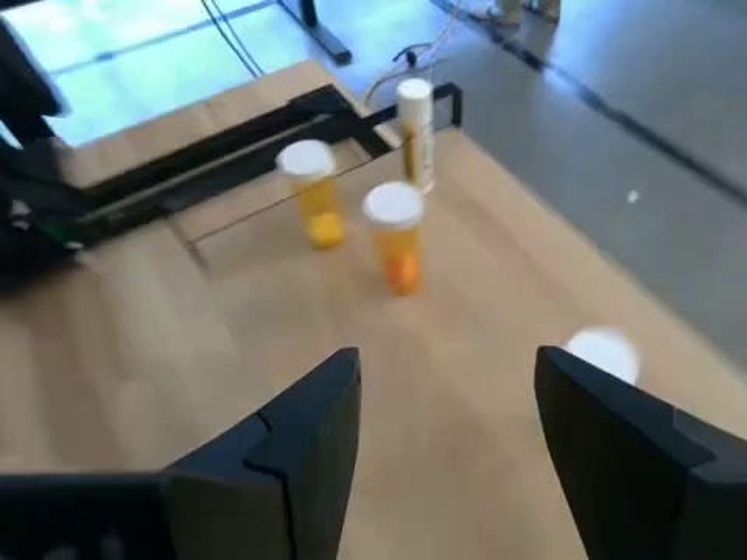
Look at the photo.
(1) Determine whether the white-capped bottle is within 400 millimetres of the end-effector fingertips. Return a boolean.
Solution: true
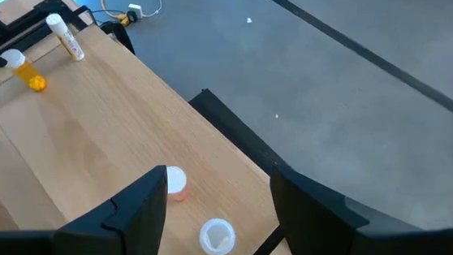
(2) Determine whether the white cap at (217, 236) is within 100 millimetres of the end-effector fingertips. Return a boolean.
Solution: false
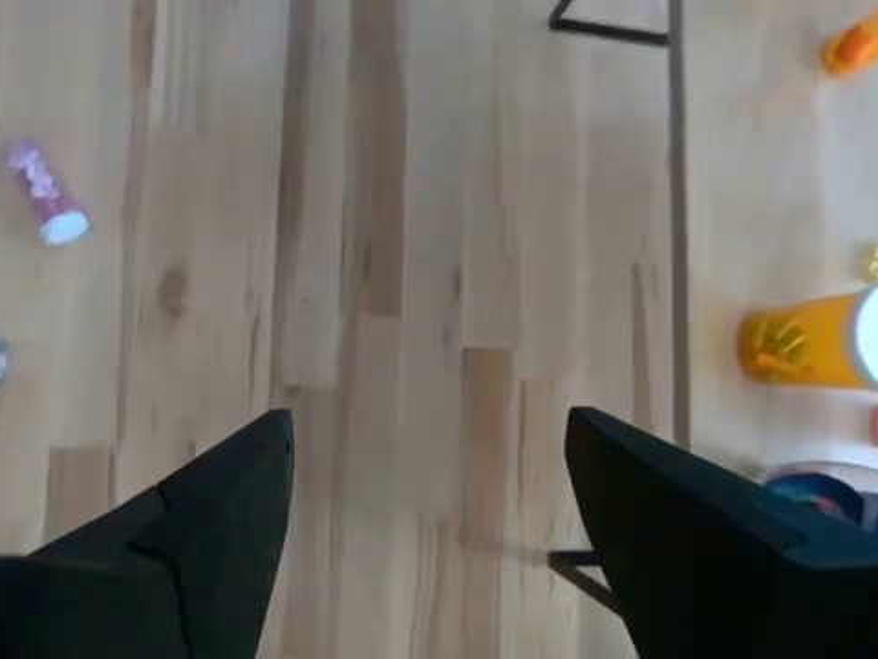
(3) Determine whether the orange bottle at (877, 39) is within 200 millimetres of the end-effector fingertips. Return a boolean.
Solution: false
